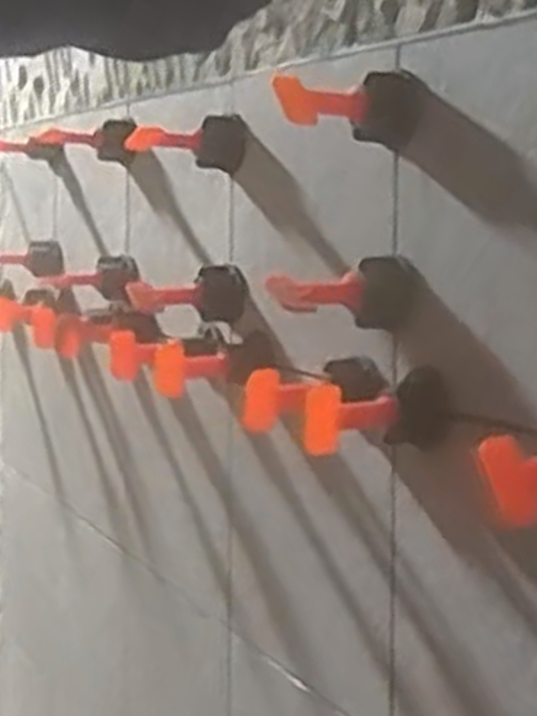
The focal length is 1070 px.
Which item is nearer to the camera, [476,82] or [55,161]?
[476,82]

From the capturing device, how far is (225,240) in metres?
0.578

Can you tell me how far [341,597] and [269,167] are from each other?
0.691 ft

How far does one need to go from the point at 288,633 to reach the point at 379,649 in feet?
0.261

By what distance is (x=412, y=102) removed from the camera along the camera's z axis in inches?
16.85

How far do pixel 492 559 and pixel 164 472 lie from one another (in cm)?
29.0

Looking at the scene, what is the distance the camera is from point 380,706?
483 millimetres

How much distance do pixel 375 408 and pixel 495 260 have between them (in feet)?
0.246

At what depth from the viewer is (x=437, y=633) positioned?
440 mm

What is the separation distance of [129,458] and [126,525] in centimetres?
4.8

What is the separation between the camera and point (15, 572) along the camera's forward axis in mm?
1058

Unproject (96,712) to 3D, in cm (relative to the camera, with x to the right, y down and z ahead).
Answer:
(-12.4, 25.4, 81.1)

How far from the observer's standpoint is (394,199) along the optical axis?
0.444 metres

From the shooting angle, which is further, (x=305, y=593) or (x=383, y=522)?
(x=305, y=593)

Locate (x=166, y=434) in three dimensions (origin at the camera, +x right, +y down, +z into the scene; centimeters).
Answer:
(-6.1, 4.5, 64.8)

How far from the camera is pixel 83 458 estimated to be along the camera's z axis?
79.2cm

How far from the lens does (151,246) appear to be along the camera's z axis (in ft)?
2.243

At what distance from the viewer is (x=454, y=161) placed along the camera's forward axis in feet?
1.345

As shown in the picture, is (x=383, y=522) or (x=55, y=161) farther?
(x=55, y=161)

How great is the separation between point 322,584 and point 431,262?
17.4 centimetres

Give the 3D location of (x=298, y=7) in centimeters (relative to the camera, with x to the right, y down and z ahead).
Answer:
(1.5, -18.1, 53.9)

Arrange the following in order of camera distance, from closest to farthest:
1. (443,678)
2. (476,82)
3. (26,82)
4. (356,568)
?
(476,82) → (443,678) → (356,568) → (26,82)

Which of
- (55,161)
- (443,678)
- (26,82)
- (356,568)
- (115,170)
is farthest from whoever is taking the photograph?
(26,82)
